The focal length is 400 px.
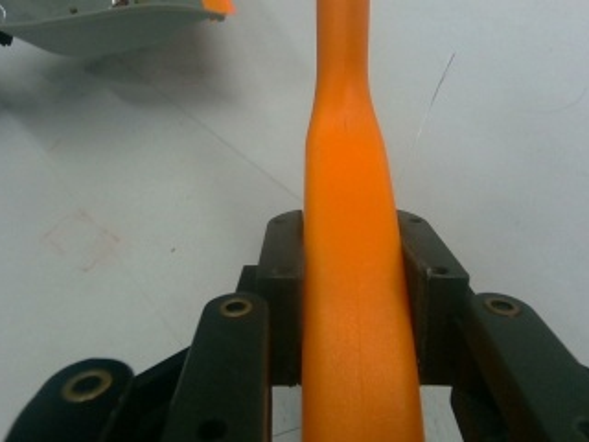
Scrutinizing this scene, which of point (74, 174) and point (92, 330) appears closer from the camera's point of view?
point (92, 330)

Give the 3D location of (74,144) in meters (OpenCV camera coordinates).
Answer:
(-0.151, -0.053, 0.279)

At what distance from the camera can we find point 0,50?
37.3 centimetres

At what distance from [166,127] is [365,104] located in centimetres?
18.9

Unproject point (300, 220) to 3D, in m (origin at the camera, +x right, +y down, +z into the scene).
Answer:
(0.002, 0.000, 0.112)

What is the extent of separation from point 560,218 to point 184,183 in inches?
7.94

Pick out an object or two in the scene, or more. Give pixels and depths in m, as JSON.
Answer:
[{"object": "handle", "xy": [352, 229], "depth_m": 0.091}]

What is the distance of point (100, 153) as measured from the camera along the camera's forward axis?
10.58 inches

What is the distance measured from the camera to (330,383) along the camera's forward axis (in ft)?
0.239

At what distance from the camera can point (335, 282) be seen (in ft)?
0.275

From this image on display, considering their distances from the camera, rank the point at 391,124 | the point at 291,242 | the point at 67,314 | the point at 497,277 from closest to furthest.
1. the point at 291,242
2. the point at 497,277
3. the point at 67,314
4. the point at 391,124

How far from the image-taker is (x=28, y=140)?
0.289 meters

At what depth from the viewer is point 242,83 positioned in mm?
290

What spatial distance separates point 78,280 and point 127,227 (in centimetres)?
3.7

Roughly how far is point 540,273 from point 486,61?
161 millimetres

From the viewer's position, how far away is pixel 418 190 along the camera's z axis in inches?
8.28

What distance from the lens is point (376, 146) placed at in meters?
0.111

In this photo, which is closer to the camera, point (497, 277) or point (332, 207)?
point (332, 207)
